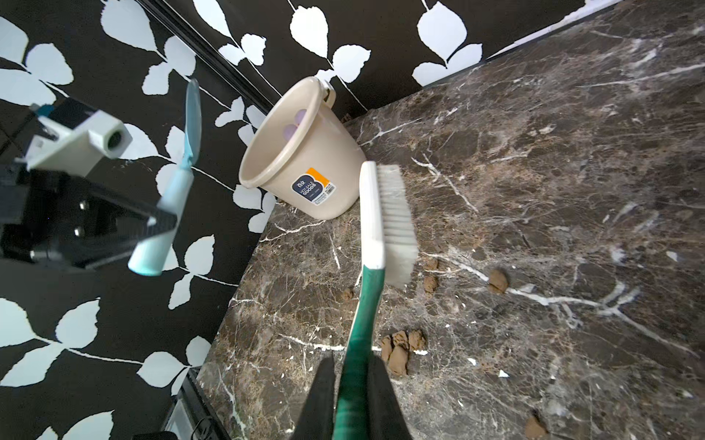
The white-bristled brush near 385,213: lateral and vertical shift needed to align the TCP? -> Move 0.8 inches to the right and 1.3 inches up.
Say how far the tool tip is from the bucket near 305,164. -> I'd put it at 13.2 inches.
